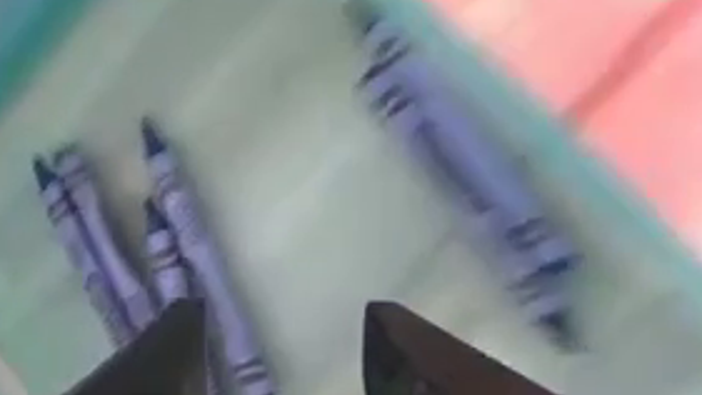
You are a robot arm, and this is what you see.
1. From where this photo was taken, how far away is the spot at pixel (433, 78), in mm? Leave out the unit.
231
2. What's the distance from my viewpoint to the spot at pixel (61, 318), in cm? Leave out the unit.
25.5
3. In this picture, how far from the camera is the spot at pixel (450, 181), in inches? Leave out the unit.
9.0
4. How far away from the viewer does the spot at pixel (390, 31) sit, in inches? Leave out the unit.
9.2
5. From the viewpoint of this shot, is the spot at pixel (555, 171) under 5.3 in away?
no
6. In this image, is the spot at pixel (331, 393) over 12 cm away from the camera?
yes
